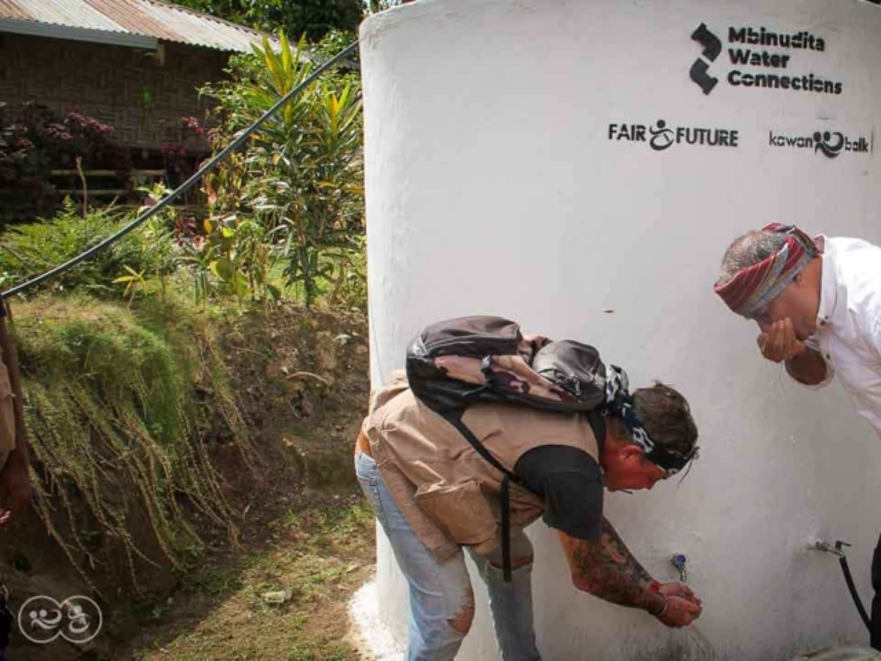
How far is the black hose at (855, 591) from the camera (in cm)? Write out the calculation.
Edges: (843, 541), (869, 631)
True size ≈ 32.7 cm
Size in pixels = √((869 − 843)² + (631 − 541)²) = 94 px
Focal length ≈ 850 px
Distance = focal length × true size ÷ size in pixels = 850 × 32.7 ÷ 94 = 295.7 cm
